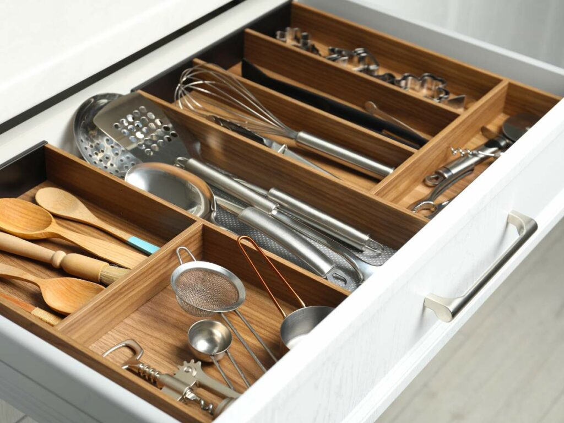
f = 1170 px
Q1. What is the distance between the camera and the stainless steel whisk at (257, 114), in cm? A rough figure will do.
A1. 144 centimeters

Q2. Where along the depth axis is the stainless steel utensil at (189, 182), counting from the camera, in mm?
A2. 1282 millimeters

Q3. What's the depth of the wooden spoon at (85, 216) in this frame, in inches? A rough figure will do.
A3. 49 inches

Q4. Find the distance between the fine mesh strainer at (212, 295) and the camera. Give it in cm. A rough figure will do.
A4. 117 centimeters

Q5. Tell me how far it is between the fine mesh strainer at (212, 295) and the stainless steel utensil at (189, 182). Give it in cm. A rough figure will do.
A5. 16 centimeters

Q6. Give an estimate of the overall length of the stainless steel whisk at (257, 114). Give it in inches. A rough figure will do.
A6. 11 inches

